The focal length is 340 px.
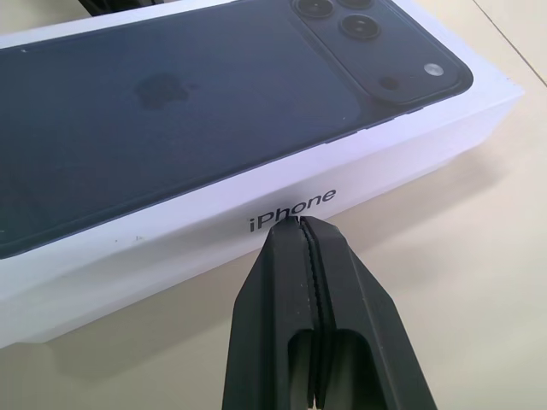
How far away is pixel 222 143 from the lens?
0.094 metres

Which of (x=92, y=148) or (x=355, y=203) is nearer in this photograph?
(x=92, y=148)

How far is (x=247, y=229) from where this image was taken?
0.326 feet

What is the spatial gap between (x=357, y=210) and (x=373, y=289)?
0.071m

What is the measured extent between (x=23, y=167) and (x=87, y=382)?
67mm

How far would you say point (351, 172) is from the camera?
3.91 inches

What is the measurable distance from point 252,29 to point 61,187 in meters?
0.084

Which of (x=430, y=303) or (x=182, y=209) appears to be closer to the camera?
(x=182, y=209)

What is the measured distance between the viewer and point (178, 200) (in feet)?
0.278

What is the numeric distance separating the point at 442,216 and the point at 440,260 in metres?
0.020

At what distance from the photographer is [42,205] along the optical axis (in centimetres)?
8.2

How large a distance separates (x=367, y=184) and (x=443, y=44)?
0.205ft

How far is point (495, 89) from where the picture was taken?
0.113 metres

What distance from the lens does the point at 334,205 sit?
0.115m

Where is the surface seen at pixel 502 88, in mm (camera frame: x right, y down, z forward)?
(79, -40, 113)

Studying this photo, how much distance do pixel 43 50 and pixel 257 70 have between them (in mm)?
72

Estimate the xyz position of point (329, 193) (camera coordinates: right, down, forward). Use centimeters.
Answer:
(1.9, -0.3, 10.4)

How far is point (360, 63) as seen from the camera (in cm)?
11.4

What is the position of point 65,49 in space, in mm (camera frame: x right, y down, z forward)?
(-68, -52, 111)

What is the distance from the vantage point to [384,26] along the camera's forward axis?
127 mm
